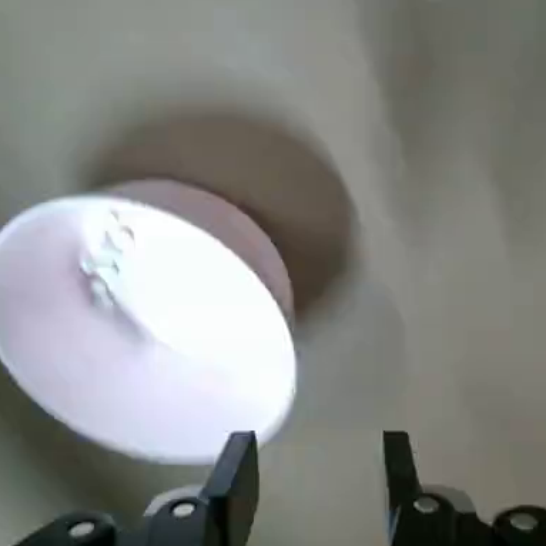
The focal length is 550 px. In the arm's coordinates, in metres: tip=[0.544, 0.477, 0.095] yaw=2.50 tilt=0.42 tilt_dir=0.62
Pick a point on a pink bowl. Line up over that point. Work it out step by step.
Pink bowl: pixel (138, 331)
Where the gripper would land: (360, 287)
Error right in the image ≈ -0.101 m
Error up in the image ≈ -0.027 m
Image right, in the arm's axes = (cos(yaw), sin(yaw)) = (cos(2.50), sin(2.50)) = (-0.801, 0.598)
Image up, in the arm's axes = (-sin(yaw), cos(yaw)) = (-0.598, -0.801)
Move = error right × image right + error up × image up = -0.101 × (-0.801, 0.598) + (-0.027) × (-0.598, -0.801) = (0.097, -0.039) m
Goal = tip + move = (0.544, 0.477) + (0.097, -0.039) = (0.641, 0.438) m
Distance to move = √(0.097² + (-0.039)²) = 0.105 m
Already lined up (within 0.02 m)? 0.105 ≥ 0.02, so no
